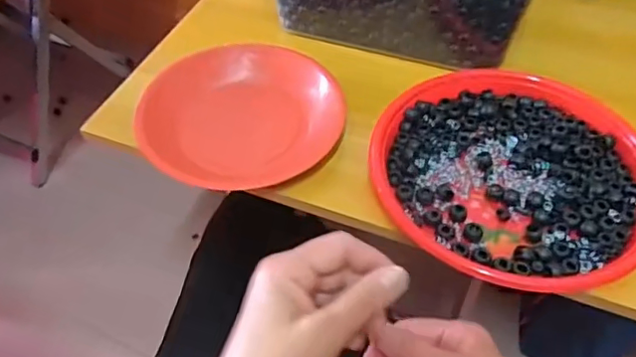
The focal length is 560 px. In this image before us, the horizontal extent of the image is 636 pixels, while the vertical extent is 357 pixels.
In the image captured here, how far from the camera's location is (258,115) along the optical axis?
535 mm

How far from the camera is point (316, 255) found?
31.2 centimetres

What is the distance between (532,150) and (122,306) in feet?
3.035

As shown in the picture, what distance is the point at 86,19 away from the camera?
4.287 ft

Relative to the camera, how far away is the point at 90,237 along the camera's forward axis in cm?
117.1

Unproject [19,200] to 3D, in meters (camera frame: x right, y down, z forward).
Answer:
(-0.627, 0.046, 1.153)

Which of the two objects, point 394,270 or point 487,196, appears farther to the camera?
point 487,196

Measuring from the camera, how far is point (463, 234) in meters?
0.462

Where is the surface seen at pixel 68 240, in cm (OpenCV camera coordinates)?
(-52.3, 12.9, 115.4)

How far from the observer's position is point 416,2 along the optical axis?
54.4cm

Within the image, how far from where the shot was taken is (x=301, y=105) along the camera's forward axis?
536 millimetres

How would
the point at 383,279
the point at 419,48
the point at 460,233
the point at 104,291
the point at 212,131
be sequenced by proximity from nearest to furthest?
the point at 383,279
the point at 460,233
the point at 212,131
the point at 419,48
the point at 104,291

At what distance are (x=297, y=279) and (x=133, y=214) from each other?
3.223ft

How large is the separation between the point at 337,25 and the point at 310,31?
33 mm

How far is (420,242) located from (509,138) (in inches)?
5.79

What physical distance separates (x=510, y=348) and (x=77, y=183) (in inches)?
36.08

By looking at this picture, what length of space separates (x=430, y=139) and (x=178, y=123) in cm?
23.5

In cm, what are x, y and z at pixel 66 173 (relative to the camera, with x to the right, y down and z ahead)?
(-54.3, -1.1, 118.8)

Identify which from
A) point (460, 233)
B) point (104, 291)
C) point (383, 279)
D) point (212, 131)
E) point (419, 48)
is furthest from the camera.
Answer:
point (104, 291)

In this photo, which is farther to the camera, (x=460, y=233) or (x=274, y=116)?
(x=274, y=116)

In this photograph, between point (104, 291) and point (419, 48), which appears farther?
point (104, 291)

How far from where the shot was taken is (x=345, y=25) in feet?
1.954

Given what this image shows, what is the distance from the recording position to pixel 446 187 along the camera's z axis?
1.605 feet
